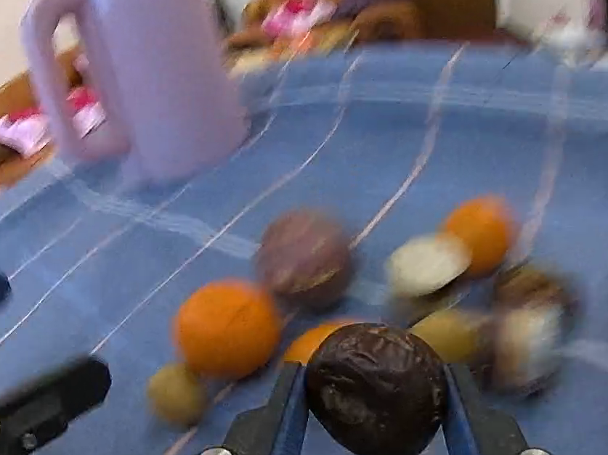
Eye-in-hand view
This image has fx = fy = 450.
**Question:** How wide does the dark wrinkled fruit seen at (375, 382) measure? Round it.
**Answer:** 4 centimetres

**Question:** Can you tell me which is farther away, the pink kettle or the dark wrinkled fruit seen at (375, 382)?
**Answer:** the pink kettle

